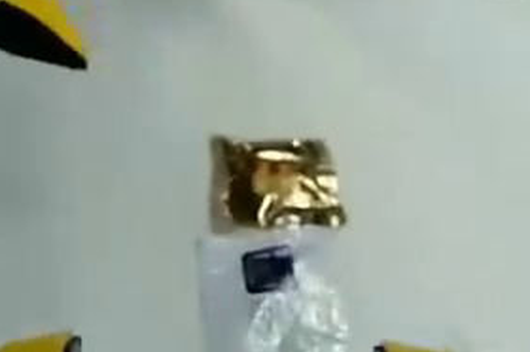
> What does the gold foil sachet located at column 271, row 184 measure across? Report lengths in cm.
approx. 6.5 cm
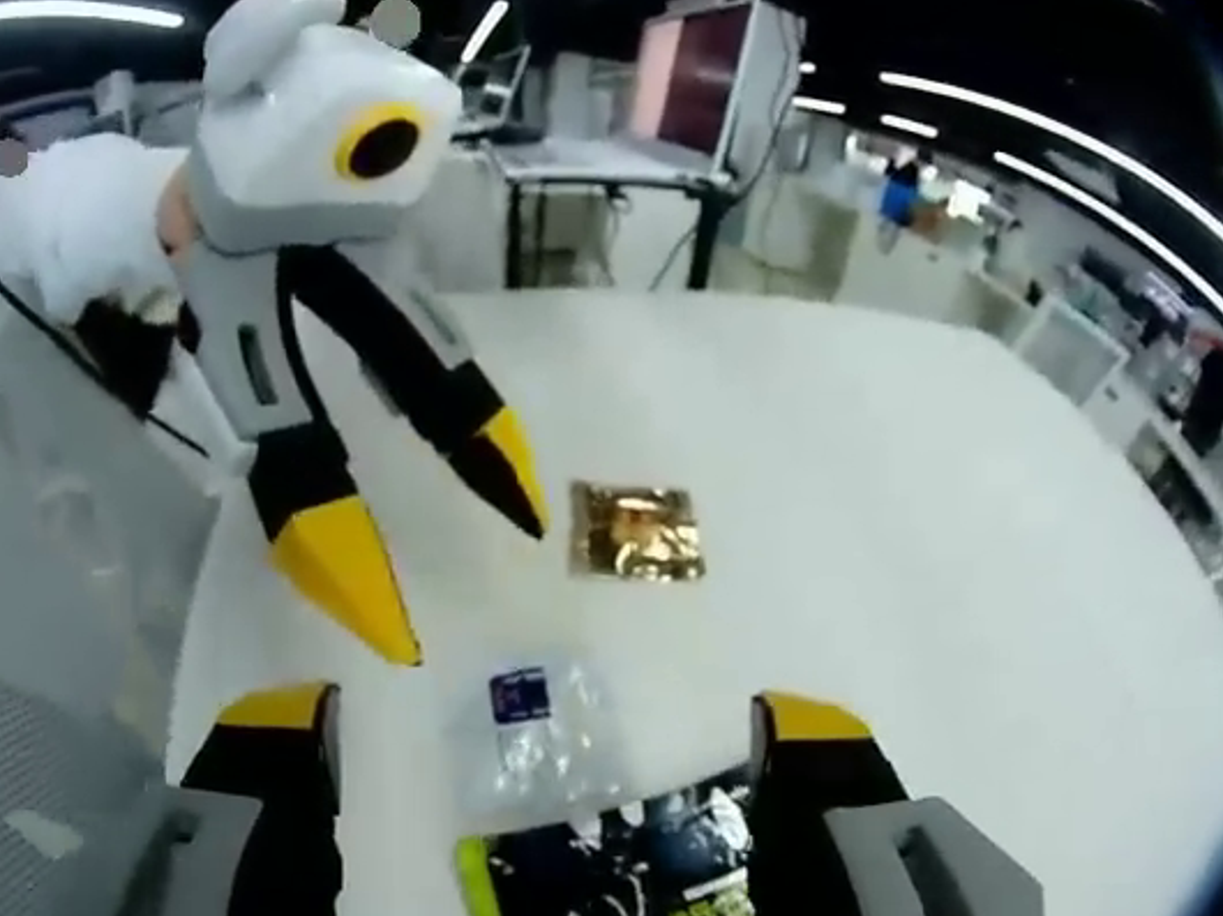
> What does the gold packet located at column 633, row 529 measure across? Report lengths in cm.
approx. 6.6 cm
